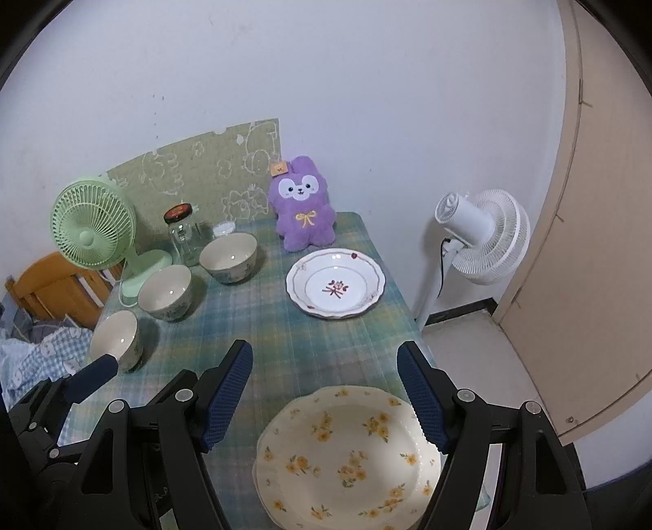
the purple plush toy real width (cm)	12.2
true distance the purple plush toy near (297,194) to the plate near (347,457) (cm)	49.3
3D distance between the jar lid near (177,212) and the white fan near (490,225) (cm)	77.1
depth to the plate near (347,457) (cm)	24.6
